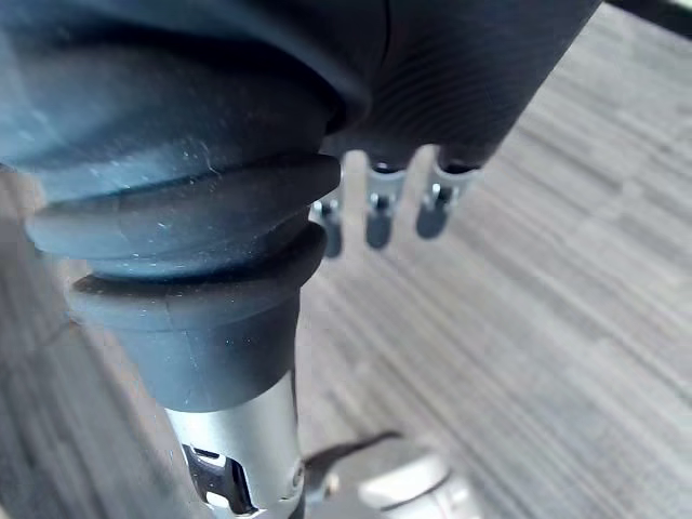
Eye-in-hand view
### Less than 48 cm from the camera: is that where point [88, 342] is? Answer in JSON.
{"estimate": false}

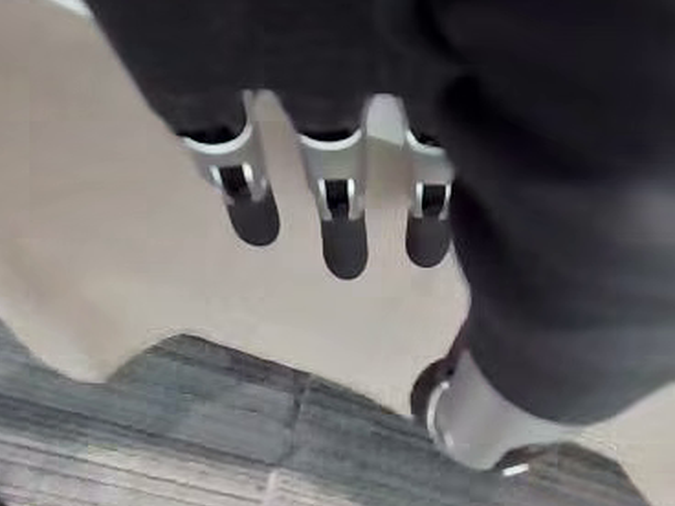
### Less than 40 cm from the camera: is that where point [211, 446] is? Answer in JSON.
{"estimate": false}

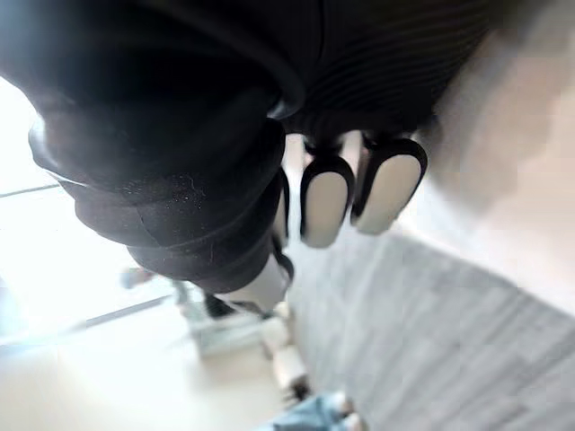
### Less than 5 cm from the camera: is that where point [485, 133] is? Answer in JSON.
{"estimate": false}

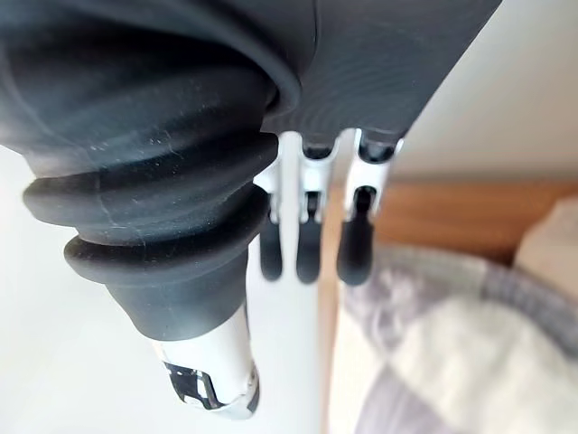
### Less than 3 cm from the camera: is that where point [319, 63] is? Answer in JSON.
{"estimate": false}

